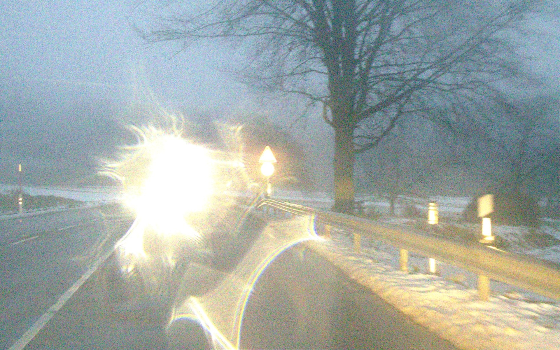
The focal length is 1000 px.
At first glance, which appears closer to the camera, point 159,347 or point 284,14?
point 159,347

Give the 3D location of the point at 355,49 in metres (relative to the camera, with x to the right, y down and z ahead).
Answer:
(2.24, -3.50, 28.84)

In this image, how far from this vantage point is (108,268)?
15.7m

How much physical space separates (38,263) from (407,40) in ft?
54.4

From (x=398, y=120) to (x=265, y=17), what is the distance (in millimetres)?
5055

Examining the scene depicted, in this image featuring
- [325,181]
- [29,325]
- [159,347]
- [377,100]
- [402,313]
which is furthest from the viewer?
[325,181]

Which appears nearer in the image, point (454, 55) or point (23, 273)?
point (23, 273)

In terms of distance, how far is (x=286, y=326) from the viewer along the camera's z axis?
1005cm

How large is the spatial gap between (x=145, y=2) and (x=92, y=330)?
664 inches

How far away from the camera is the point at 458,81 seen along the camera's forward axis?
87.0 feet

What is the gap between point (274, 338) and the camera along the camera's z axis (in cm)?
936

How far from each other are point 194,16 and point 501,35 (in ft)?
28.6

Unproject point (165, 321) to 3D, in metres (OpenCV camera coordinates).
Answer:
(-1.18, 1.55, 10.42)

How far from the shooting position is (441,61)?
2767cm

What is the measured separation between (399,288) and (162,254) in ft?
24.4

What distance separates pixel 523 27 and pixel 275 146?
20.8m

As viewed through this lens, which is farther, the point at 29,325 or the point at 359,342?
the point at 29,325

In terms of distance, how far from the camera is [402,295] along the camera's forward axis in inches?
460

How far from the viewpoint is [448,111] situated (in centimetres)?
2690

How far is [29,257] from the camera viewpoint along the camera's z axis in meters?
17.8

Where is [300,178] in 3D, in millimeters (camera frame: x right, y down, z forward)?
(1021, 312, 45604)

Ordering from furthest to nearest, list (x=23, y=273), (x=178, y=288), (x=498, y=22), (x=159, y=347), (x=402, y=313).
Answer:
1. (x=498, y=22)
2. (x=23, y=273)
3. (x=178, y=288)
4. (x=402, y=313)
5. (x=159, y=347)

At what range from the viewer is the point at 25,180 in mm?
44551
